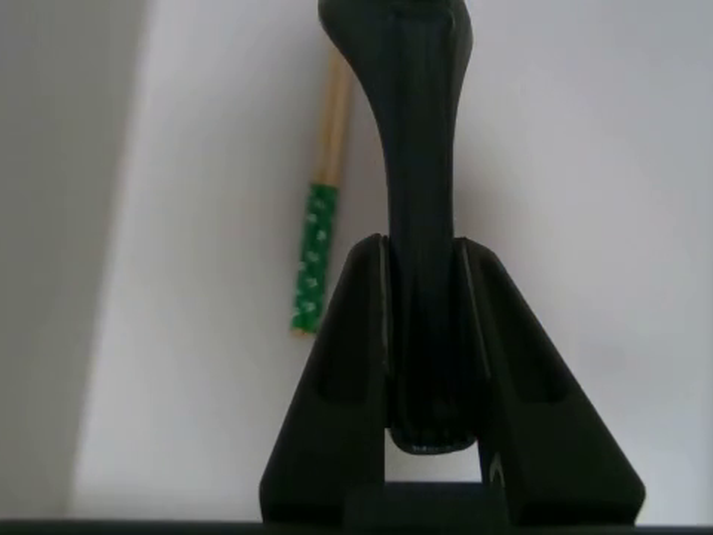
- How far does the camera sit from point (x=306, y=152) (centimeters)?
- Around 25.8 centimeters.
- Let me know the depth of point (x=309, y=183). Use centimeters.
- I'd estimate 25.7 centimeters.
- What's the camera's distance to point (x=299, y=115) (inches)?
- 10.1 inches or so.
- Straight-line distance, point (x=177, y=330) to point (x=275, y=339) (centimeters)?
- 5.1 centimeters or so.
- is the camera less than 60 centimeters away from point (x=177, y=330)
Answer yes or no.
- yes
